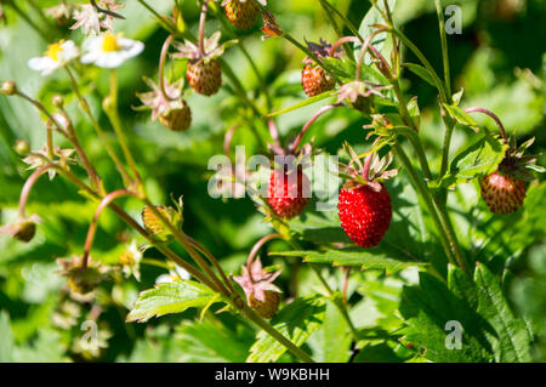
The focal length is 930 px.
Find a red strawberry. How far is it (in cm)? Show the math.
Pixel: (364, 212)
Endpoints: (362, 185), (369, 246)
Size in the image = √((369 - 362)² + (246 - 185)²) = 61 px
True size ≈ 1.5 cm
Depth = focal length × true size / size in the image = 930 × 1.5 / 61 = 22.9 cm
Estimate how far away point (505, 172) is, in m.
0.225
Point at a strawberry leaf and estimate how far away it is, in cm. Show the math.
Pixel: (170, 300)
Endpoints: (129, 313), (211, 290)
Size in the image = √((211 - 129)² + (313 - 290)²) = 85 px
True size ≈ 2.0 cm
Depth = focal length × true size / size in the image = 930 × 2.0 / 85 = 21.9 cm
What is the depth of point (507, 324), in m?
0.238
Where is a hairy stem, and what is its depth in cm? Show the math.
Pixel: (98, 129)
Endpoints: (66, 67), (128, 182)
Size in the image = √((128 - 66)² + (182 - 67)²) = 131 px
True size ≈ 2.7 cm
Depth = focal length × true size / size in the image = 930 × 2.7 / 131 = 19.2 cm
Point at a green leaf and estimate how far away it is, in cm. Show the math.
Pixel: (353, 259)
Endpoints: (274, 252), (424, 265)
Size in the image = √((424 - 274)² + (265 - 252)²) = 151 px
True size ≈ 3.8 cm
Depth = focal length × true size / size in the image = 930 × 3.8 / 151 = 23.4 cm
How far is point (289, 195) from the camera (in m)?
0.242
